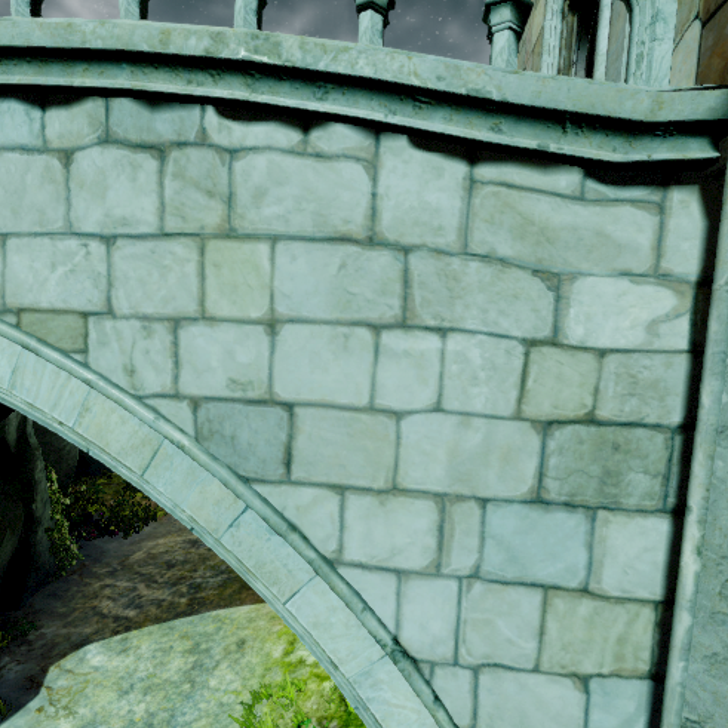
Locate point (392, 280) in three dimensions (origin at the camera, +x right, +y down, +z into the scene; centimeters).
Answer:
(13, -40, 239)

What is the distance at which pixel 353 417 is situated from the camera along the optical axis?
8.01ft

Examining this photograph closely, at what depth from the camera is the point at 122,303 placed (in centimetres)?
253

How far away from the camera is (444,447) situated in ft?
7.87

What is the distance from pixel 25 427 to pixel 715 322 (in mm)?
10313

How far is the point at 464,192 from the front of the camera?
7.69ft

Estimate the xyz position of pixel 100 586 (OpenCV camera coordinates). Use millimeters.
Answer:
(-5511, 4649, 9326)

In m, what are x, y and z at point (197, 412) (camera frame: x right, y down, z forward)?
(-0.91, 0.27, 2.52)

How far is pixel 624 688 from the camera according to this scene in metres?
2.36

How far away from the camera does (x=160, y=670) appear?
22.7 feet

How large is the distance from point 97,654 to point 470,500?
7973 millimetres

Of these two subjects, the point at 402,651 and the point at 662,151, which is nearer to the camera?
the point at 662,151

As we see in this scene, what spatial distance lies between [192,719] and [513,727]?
5.66 meters

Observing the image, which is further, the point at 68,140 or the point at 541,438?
the point at 68,140

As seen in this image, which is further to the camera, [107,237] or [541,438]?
[107,237]

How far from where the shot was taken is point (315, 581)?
247 cm

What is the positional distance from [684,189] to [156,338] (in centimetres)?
264

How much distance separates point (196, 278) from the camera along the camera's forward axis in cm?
248

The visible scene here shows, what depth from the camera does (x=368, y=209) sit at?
2.39 meters

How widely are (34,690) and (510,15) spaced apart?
371 inches

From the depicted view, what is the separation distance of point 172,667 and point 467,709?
6.43 meters
